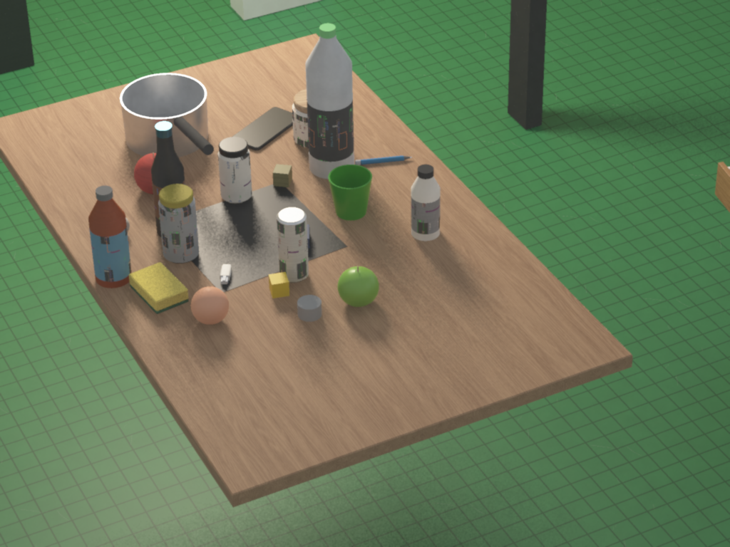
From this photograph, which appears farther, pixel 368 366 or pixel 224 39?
pixel 224 39

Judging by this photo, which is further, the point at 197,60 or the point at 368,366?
the point at 197,60

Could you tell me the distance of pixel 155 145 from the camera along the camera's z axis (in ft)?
13.084

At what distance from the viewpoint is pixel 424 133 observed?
548.6 centimetres

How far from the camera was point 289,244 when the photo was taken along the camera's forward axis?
3618 millimetres

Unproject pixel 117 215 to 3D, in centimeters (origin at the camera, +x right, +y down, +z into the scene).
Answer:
(-43.7, -10.3, 359.6)

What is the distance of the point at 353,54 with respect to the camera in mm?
5826

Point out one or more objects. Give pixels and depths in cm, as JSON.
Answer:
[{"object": "pen", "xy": [381, 159], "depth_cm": 397.6}, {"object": "bottle", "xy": [425, 205], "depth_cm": 372.3}]

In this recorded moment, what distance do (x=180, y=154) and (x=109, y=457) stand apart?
80.4 cm

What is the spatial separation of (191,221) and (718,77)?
2.441 meters

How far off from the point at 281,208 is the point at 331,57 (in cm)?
30.3

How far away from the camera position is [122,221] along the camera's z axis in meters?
3.605

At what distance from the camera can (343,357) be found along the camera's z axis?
3.501 meters

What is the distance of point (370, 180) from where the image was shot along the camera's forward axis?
12.437ft

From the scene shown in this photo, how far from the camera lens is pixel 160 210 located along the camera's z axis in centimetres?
366.6

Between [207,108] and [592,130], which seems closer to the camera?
[207,108]

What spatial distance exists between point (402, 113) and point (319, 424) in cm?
232.0

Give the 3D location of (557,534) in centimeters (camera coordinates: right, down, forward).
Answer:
(40.2, 54.4, 424.4)
